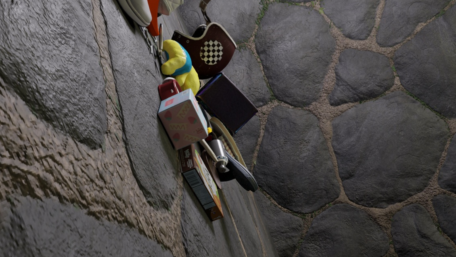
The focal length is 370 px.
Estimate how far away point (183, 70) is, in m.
1.088
